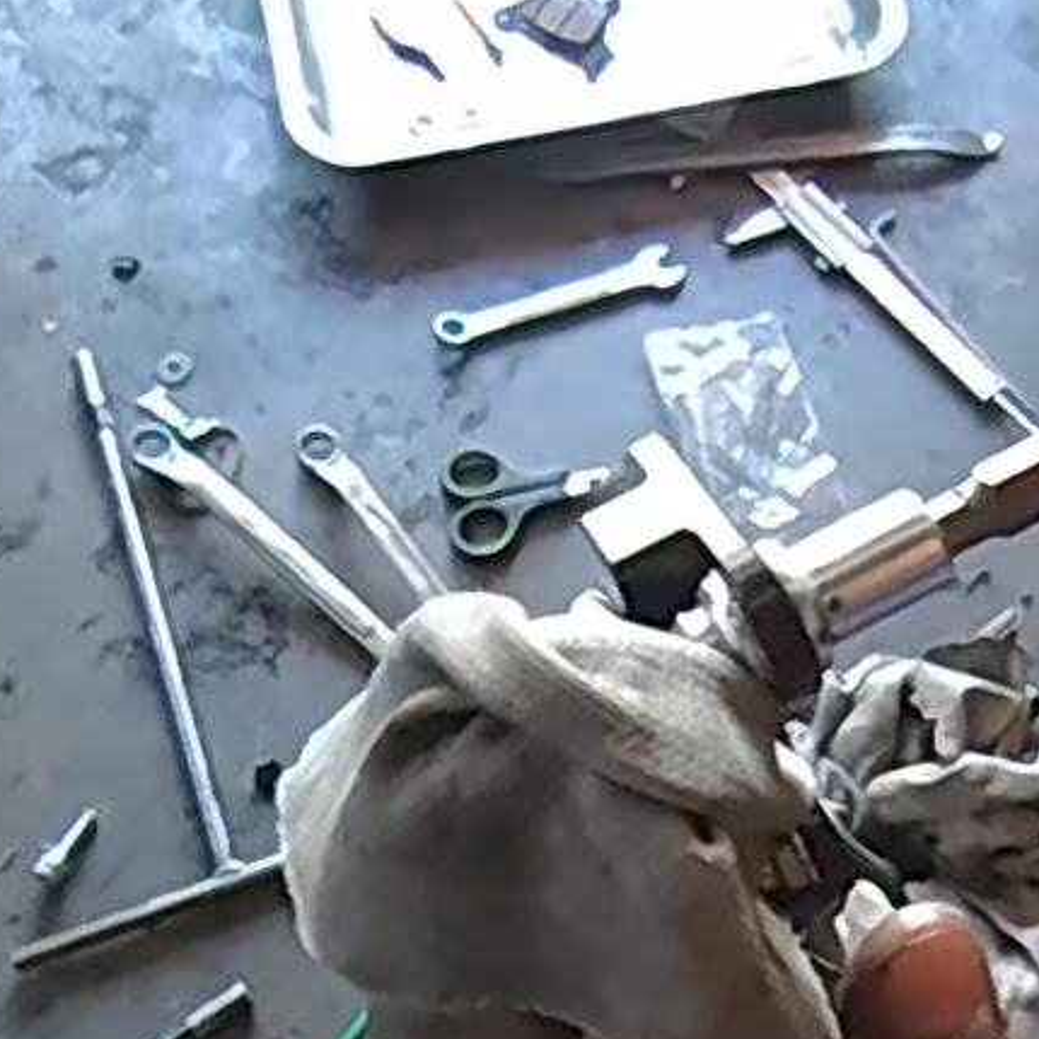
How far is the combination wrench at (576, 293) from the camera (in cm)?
86.7
